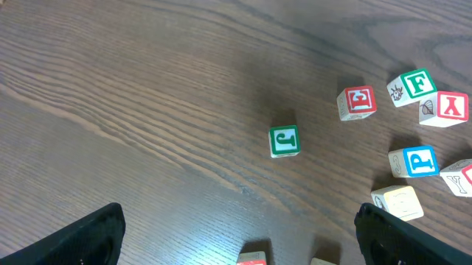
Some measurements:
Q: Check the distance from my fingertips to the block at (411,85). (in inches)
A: 10.4
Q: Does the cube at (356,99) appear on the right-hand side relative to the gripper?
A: yes
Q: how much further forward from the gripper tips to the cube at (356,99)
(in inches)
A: 7.1
